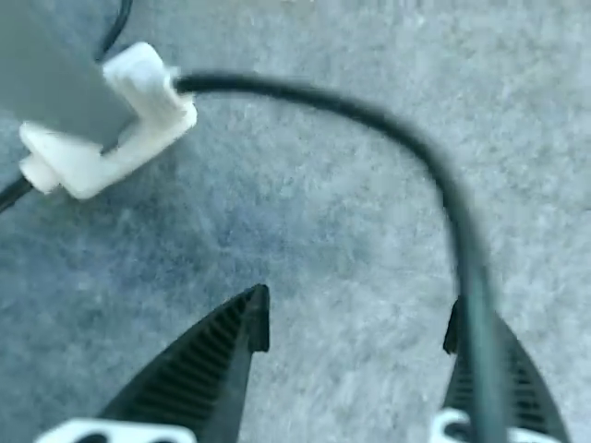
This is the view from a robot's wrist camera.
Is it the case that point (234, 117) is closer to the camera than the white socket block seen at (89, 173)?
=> No
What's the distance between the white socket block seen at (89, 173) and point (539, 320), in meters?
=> About 0.183 m, straight-line.
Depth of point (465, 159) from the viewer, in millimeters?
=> Its depth is about 183 mm.
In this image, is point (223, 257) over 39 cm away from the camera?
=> No
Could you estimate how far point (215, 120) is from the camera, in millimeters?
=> Point (215, 120) sits about 176 mm away.
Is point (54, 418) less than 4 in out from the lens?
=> No
